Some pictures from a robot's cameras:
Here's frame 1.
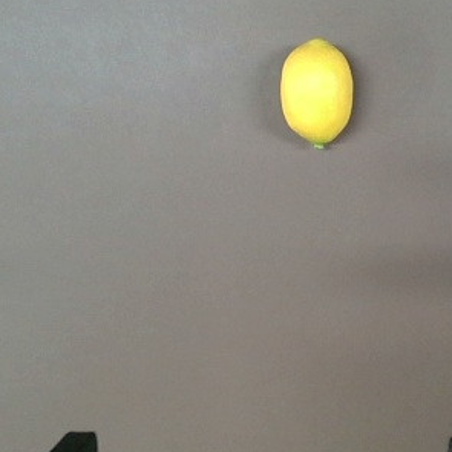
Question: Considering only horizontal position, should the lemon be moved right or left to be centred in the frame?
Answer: left

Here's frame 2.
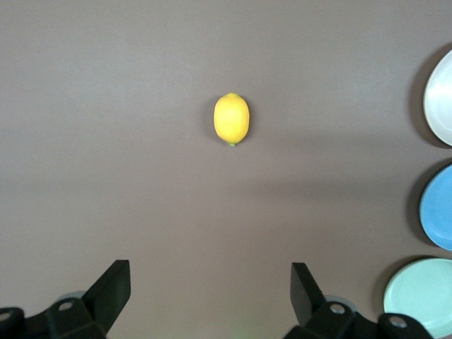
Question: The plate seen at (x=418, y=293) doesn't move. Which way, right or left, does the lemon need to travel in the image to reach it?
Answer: right

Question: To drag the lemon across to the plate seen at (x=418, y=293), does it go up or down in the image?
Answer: down

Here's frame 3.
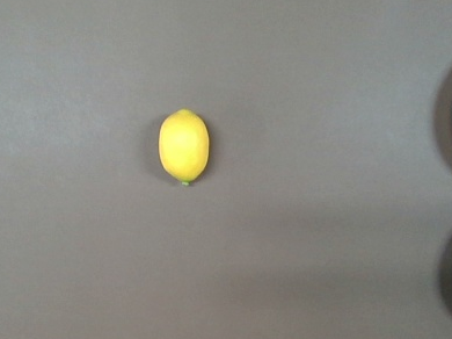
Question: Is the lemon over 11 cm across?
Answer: Nope

